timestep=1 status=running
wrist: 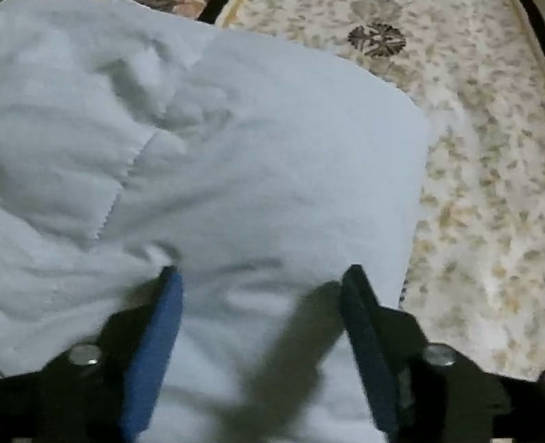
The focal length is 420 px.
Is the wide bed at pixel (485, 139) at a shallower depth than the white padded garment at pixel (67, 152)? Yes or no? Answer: no
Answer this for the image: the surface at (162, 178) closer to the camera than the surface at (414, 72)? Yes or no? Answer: yes
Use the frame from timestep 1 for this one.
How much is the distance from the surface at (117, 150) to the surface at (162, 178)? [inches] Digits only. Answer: 0.8
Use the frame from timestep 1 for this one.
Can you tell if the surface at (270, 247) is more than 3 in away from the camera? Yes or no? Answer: yes
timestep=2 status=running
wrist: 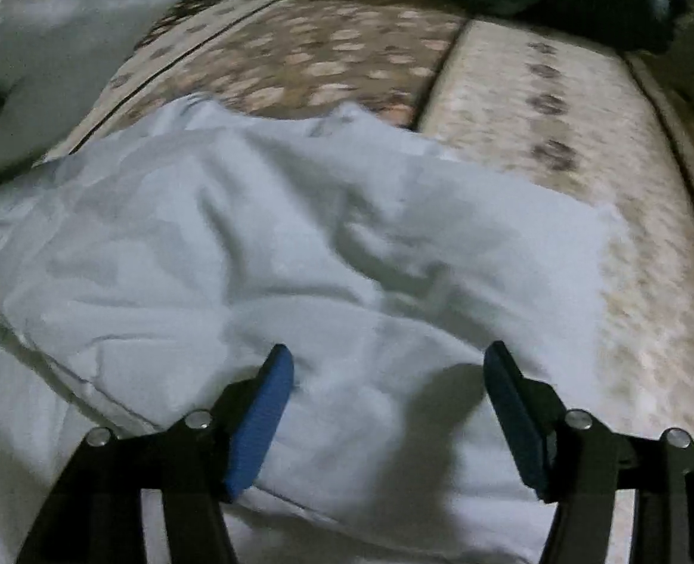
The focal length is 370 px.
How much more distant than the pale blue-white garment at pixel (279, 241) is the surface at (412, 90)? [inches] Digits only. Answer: 7.2
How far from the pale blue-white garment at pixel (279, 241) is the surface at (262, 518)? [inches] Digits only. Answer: 4.8
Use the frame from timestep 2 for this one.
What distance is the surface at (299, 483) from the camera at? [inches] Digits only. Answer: 4.4
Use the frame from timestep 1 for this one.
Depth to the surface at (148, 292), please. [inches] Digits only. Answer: 4.7
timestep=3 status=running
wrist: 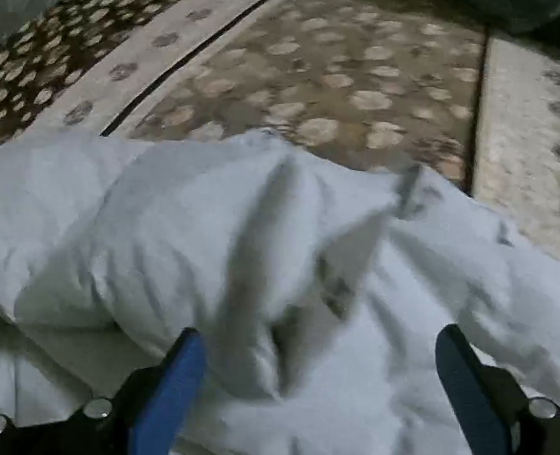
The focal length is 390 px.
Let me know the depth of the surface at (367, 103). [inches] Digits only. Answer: 17.3
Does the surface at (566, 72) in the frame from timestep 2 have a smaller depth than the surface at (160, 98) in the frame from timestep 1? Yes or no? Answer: no
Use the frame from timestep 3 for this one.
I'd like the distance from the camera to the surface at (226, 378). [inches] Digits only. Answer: 7.3
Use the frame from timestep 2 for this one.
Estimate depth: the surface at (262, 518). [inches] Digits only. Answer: 4.7
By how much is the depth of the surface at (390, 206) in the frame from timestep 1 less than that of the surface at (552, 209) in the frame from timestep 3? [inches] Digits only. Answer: 7.6
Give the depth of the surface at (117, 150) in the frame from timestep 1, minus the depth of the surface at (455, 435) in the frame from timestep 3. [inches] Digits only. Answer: -1.8
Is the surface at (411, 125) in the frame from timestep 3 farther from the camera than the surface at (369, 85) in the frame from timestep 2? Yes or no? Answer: yes
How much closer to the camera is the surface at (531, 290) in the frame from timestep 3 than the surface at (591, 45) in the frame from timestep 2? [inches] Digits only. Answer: 9.4
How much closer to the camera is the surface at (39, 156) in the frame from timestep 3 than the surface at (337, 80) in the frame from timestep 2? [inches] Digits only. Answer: 4.8
